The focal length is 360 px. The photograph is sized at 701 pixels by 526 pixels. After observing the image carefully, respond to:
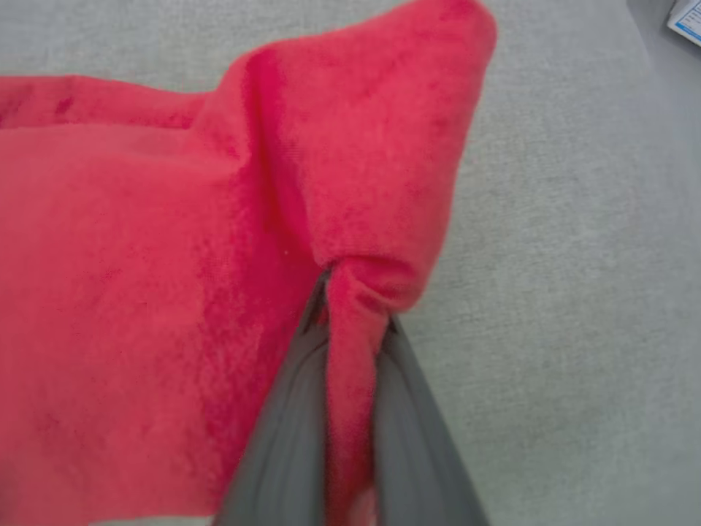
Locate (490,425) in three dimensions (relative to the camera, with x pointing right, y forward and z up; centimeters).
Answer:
(6.0, 15.3, -7.0)

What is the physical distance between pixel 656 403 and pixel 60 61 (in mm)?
315

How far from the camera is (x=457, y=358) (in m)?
0.157

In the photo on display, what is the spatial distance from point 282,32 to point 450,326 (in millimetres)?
159

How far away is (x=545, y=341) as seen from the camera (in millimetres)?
161

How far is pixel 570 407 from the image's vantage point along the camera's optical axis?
15.7 cm

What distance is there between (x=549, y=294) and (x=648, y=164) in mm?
92

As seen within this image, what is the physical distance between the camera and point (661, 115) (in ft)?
0.618

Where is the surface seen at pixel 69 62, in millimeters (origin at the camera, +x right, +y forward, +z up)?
(-128, 154, 92)

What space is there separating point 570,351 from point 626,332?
30mm

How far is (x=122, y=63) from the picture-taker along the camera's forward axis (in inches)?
6.13

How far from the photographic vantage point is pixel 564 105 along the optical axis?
0.182 metres

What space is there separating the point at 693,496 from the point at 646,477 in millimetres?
26

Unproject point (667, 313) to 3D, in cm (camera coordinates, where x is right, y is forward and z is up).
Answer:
(15.2, 16.8, -2.4)

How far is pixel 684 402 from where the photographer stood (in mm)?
162

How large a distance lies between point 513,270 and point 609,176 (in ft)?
0.241

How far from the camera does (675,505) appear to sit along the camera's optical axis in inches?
6.06

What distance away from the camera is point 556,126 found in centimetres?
18.0
